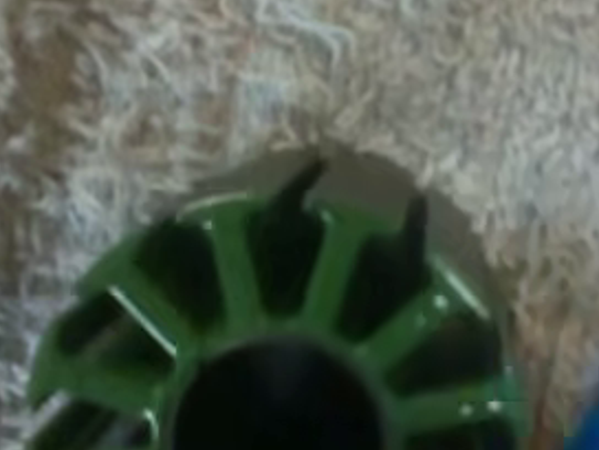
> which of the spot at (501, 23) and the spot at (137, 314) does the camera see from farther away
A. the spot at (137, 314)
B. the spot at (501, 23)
B
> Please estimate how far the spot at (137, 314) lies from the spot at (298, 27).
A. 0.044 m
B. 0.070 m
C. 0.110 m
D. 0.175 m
A
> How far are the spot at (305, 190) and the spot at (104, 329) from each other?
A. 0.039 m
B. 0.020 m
B
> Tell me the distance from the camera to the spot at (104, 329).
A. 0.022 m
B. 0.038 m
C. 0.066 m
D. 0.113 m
D
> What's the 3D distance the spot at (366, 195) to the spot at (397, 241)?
0.005 m
